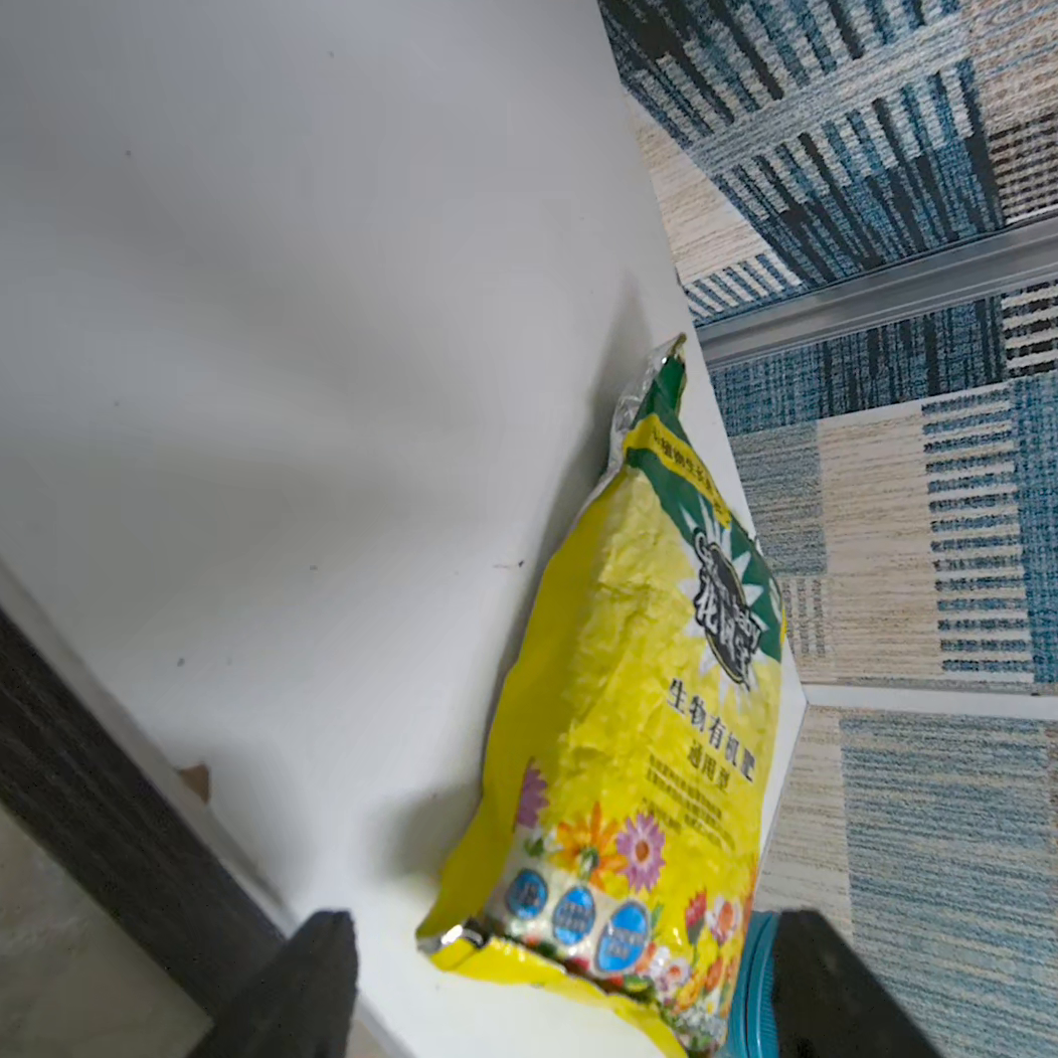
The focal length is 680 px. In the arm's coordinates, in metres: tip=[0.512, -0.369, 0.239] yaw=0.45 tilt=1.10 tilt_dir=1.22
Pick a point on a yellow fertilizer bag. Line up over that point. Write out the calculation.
Yellow fertilizer bag: at (599, 872)
Where the gripper would land: (401, 901)
Gap right in the image ≈ 0.030 m
Gap up in the image ≈ 0.001 m
Image right, in the arm's axes = (cos(yaw), sin(yaw)) = (cos(0.45), sin(0.45)) = (0.900, 0.435)
Image up, in the arm's axes = (-sin(yaw), cos(yaw)) = (-0.435, 0.900)
Move = gap right · image right + gap up · image up = 0.030 · (0.900, 0.435) + 0.001 · (-0.435, 0.900) = (0.027, 0.014) m
New position = tip + move = (0.512, -0.369) + (0.027, 0.014) = (0.539, -0.355) m
Length of the move = √(0.027² + 0.014²) = 0.030 m
Lined up to begin with (within 0.02 m)? 0.030 ≥ 0.02, so no
